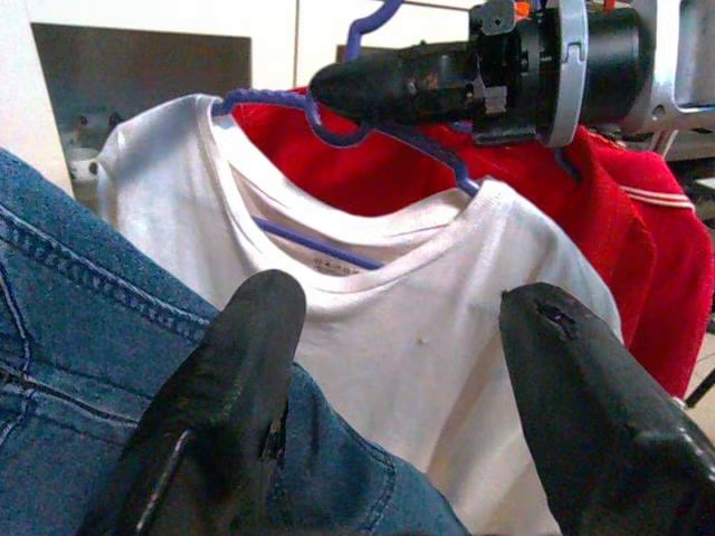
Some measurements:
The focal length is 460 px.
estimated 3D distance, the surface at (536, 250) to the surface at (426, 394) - 14 centimetres.
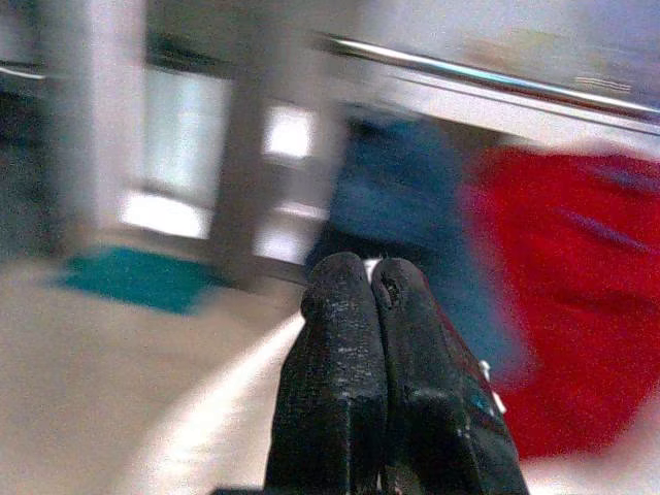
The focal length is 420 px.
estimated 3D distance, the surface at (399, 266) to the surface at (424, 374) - 3 centimetres.
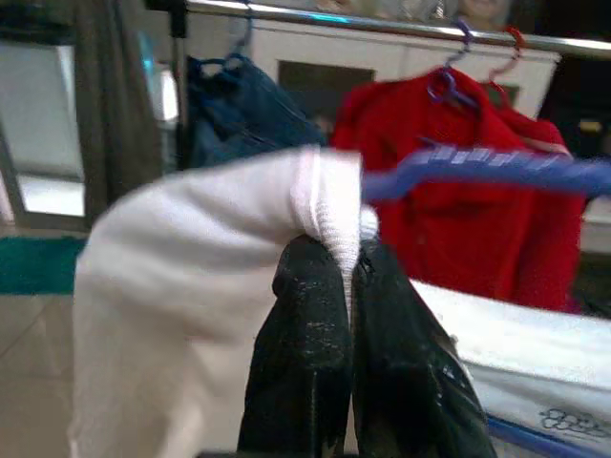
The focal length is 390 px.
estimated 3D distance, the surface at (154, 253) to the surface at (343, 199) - 8 centimetres.
